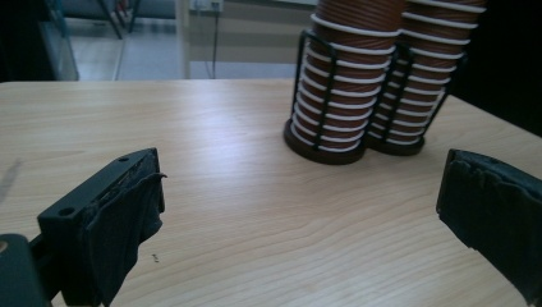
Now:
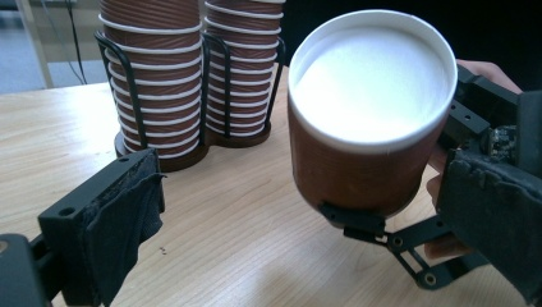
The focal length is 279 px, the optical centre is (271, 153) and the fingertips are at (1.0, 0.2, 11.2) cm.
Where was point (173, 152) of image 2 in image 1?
[339, 147]
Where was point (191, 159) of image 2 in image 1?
[352, 156]
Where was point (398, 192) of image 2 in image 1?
out of view
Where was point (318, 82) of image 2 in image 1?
out of view
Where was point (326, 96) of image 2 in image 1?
out of view
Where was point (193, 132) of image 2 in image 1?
[359, 131]
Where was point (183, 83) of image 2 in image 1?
[370, 84]
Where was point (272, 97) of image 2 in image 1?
[436, 110]
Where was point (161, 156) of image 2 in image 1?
[328, 149]
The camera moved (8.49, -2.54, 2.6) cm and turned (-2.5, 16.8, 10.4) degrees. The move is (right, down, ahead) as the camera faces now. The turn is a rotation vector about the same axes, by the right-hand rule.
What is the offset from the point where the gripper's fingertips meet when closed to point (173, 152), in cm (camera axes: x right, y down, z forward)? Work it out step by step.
Match in image 1: (339, 147)
Lens distortion: small
Corrected for the turn = (339, 147) rotated by (2.5, -16.8, -10.4) degrees = (253, 131)
Shift in x = 253 - 173 = 80 px
Pixels from centre = 253 - 271 = -18 px
Depth = (focal length * move right - pixels from centre * move ahead) / shift = (279 * 8.49 - (-18) * 2.6) / 80 = (2368.71 - (-46.8)) / 80 = 2415.51 / 80 = 30.2 cm
Right of the camera = (x - centre x) * depth / focal length = (173 - 271) * 30.2 / 279 = -10.6 cm
Down from the camera = (y - centre y) * depth / focal length = (152 - 153) * 30.2 / 279 = -0.1 cm
Offset = (right, down, depth) - fingertips = (-10.6, -0.1, 30.2) - (1.0, 0.2, 11.2) = (-11.6, -0.3, 19.0) cm
Between the fingers? no
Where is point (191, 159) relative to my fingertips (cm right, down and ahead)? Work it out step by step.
Match in image 1: (352, 156)
Lens distortion: small
Corrected for the turn = (352, 156) rotated by (2.5, -16.8, -10.4) degrees = (267, 137)
Shift in x = 267 - 191 = 76 px
Pixels from centre = 267 - 271 = -4 px
Depth = (focal length * move right - pixels from centre * move ahead) / shift = (279 * 8.49 - (-4) * 2.6) / 76 = (2368.71 - (-10.4)) / 76 = 2379.11 / 76 = 31.3 cm
Right of the camera = (x - centre x) * depth / focal length = (191 - 271) * 31.3 / 279 = -9.0 cm
Down from the camera = (y - centre y) * depth / focal length = (159 - 153) * 31.3 / 279 = 0.7 cm
Offset = (right, down, depth) - fingertips = (-9.0, 0.7, 31.3) - (1.0, 0.2, 11.2) = (-10.0, 0.5, 20.1) cm
Between the fingers? no
